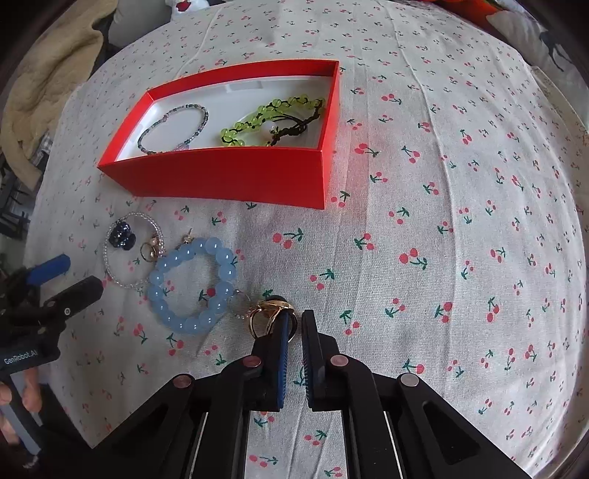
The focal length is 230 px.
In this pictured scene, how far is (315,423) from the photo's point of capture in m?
0.106

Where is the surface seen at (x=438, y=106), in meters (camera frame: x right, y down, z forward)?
(0.137, -0.147, 0.149)

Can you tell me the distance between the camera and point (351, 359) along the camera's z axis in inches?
3.05

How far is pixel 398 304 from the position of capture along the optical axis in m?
0.125

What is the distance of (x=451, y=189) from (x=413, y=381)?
137 millimetres

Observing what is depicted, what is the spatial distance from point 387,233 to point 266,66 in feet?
0.481

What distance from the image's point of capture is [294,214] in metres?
0.144

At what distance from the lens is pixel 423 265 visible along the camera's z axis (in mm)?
126

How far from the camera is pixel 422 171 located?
0.139 metres

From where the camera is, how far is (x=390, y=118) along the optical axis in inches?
6.03

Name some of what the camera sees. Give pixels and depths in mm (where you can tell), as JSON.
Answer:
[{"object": "ring", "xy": [263, 313]}, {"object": "box", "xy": [236, 177], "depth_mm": 121}]

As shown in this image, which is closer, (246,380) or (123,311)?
(246,380)

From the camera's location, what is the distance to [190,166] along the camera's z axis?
11.3 cm

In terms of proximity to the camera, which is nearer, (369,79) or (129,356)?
(129,356)

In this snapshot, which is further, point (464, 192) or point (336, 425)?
point (464, 192)

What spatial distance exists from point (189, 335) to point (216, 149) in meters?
0.116

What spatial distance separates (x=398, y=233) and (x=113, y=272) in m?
0.230

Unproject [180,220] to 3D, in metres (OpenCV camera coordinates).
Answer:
(-0.088, -0.029, 0.156)
